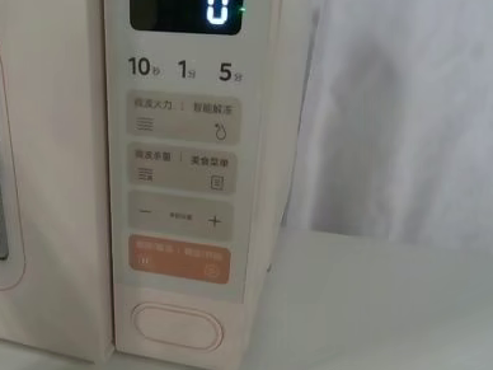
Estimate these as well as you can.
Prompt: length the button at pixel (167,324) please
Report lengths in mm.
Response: 56 millimeters

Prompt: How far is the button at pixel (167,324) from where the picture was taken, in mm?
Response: 304 millimeters

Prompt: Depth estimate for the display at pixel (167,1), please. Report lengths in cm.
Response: 22.4 centimeters

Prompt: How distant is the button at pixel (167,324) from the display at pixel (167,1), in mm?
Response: 177 millimeters

